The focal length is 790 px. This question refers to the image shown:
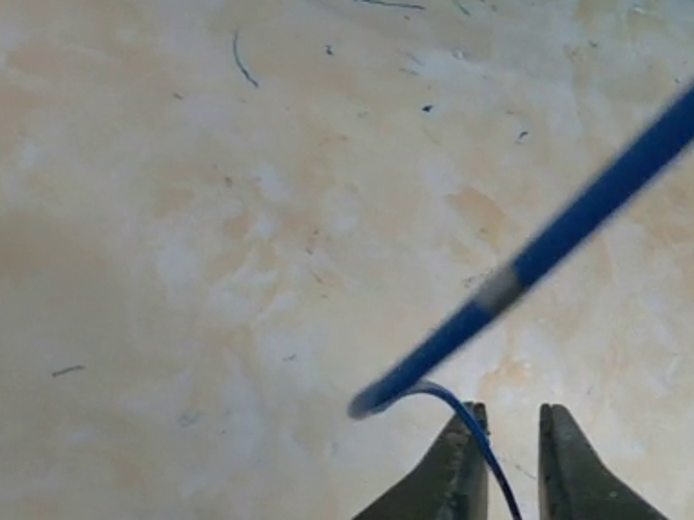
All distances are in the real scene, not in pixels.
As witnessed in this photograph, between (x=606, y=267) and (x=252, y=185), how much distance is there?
0.387 feet

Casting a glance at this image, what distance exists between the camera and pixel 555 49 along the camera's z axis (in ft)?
0.928

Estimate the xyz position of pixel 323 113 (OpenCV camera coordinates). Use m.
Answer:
(-0.006, -0.045, 0.253)

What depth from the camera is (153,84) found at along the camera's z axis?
24.4 centimetres

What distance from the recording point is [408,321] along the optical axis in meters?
0.237

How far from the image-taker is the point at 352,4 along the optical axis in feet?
0.880

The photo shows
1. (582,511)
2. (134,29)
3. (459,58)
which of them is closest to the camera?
(582,511)

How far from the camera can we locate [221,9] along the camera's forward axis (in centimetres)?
25.7

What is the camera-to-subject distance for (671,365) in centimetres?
25.2

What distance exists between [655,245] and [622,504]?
193 mm

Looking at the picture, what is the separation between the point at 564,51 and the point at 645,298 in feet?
0.314

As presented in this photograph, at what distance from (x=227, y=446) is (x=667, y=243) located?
0.164 metres

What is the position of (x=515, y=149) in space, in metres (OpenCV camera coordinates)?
(0.058, -0.038, 0.265)

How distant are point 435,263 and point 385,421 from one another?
0.171ft

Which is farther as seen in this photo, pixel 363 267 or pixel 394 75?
pixel 394 75

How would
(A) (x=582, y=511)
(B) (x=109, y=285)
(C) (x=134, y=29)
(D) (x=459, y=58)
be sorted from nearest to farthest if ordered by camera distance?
1. (A) (x=582, y=511)
2. (B) (x=109, y=285)
3. (C) (x=134, y=29)
4. (D) (x=459, y=58)

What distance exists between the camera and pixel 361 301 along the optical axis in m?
0.236

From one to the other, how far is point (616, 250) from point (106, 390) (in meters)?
0.165

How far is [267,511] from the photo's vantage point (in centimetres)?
21.1

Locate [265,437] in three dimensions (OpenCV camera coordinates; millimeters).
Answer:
(-21, 48, 218)

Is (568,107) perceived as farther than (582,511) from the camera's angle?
Yes

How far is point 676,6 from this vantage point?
30.5 centimetres
